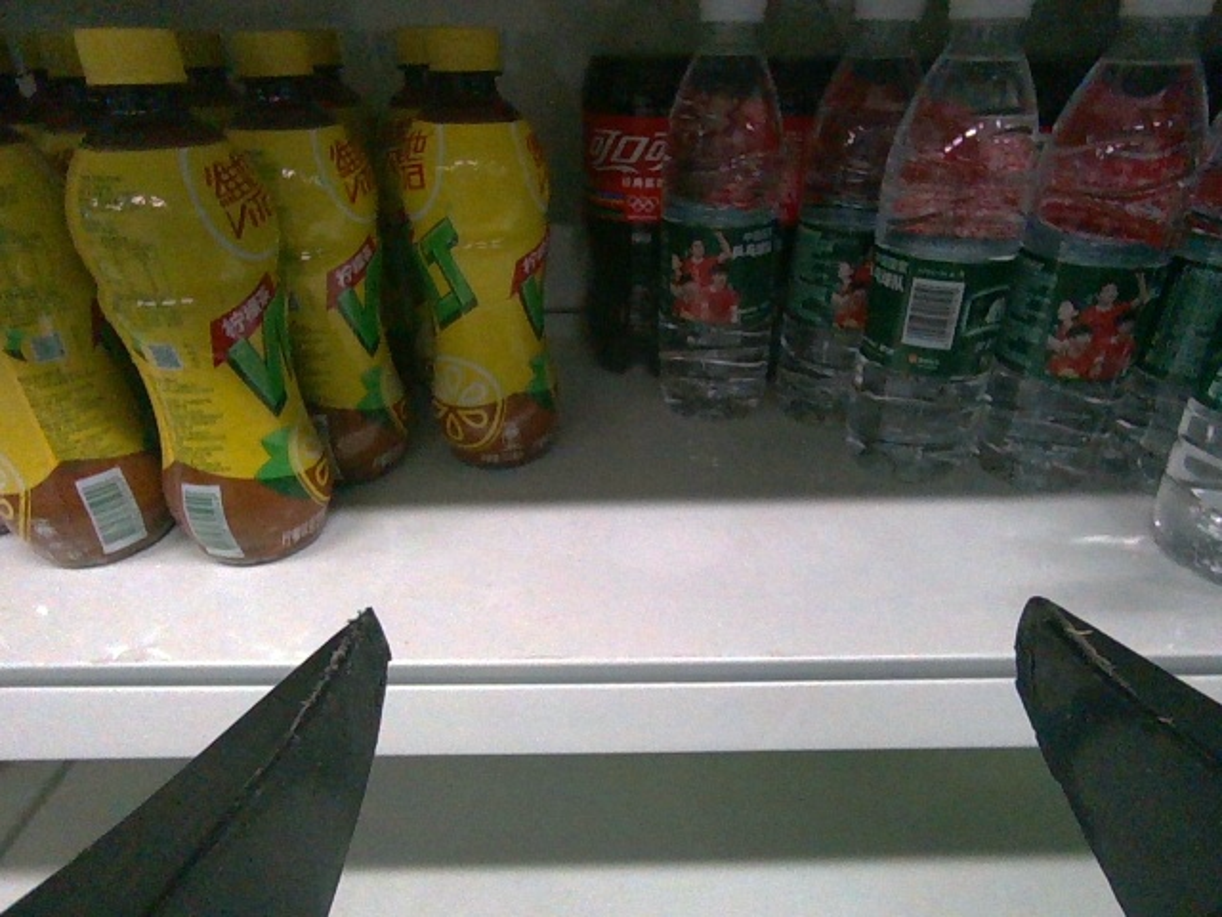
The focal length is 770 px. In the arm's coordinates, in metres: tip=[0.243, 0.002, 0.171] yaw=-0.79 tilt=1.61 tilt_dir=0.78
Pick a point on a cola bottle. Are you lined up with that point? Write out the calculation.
Cola bottle: pixel (621, 191)
Going straight down, the gripper lands: below the image
Error right in the image ≈ -0.011 m
Error up in the image ≈ 0.399 m
Image right, in the arm's axes = (cos(yaw), sin(yaw)) = (cos(-0.79), sin(-0.79)) = (0.704, -0.710)
Image up, in the arm's axes = (-sin(yaw), cos(yaw)) = (0.710, 0.704)
Move = error right * image right + error up * image up = -0.011 * (0.704, -0.710) + 0.399 * (0.710, 0.704) = (0.276, 0.289) m
Target = tip + move = (0.243, 0.002) + (0.276, 0.289) = (0.519, 0.291) m
Length of the move = sqrt(0.276^2 + 0.289^2) = 0.400 m
Lined up (within 0.02 m)? 0.400 >= 0.02, so no
